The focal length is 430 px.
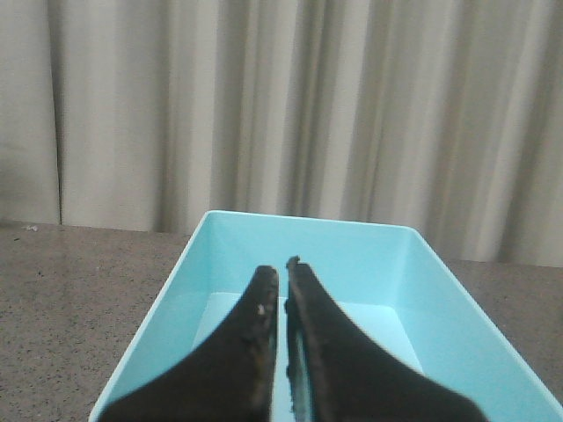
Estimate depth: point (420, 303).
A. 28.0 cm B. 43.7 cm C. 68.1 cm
B
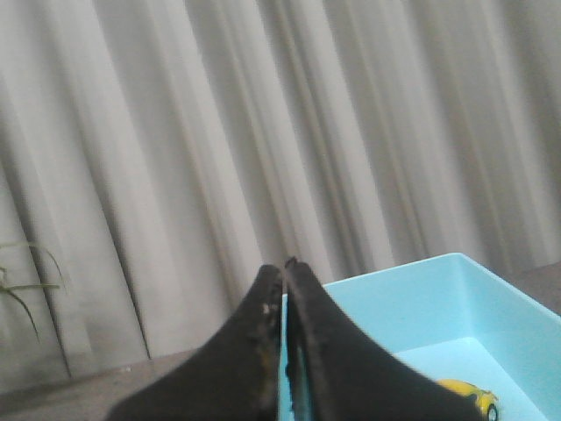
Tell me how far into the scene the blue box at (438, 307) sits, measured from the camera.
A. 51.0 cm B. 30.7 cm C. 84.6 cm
A
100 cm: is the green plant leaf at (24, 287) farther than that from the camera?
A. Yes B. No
B
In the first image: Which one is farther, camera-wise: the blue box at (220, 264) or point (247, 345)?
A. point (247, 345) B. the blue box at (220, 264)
B
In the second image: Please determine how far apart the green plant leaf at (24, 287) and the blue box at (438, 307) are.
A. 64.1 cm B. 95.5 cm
A
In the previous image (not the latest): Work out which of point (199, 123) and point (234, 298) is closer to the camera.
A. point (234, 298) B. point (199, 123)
A
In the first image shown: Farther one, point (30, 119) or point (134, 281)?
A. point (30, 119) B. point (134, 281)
A
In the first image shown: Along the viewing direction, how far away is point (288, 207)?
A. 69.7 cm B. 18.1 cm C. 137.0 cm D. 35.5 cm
A
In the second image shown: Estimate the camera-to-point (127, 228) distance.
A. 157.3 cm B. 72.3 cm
B
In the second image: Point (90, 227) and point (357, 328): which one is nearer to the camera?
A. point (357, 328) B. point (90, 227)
A
